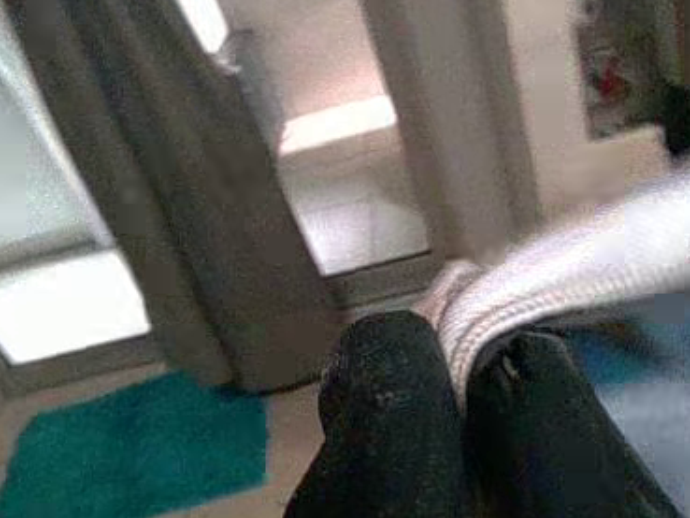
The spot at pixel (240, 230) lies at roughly 108 cm from the camera.
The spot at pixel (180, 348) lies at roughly 119 cm from the camera.
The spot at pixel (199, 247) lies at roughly 110 cm from the camera.
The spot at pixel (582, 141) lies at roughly 80 cm from the camera.
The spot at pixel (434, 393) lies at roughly 7 cm from the camera.
